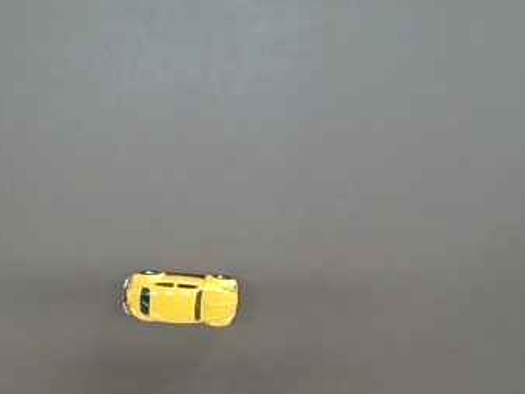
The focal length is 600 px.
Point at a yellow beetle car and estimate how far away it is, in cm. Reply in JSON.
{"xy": [156, 297], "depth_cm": 55.5}
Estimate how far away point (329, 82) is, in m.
0.546
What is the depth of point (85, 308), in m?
0.592
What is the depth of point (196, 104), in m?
0.549
